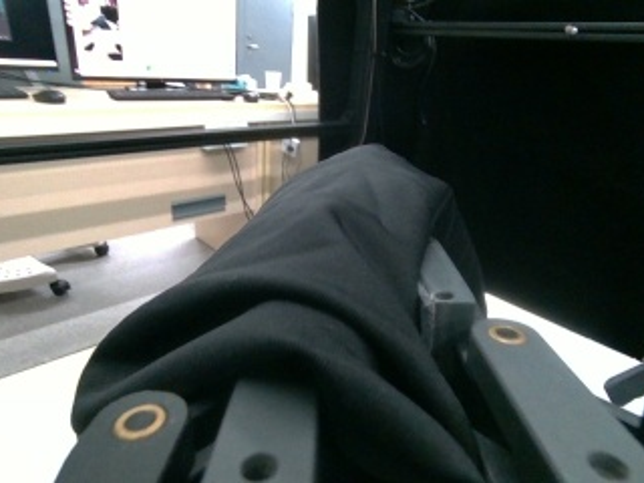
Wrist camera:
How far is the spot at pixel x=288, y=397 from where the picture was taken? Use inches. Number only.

2.5

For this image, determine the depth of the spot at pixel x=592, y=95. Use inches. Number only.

44.0

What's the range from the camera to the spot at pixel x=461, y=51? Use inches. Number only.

55.0

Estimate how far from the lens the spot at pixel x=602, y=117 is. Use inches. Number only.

43.7

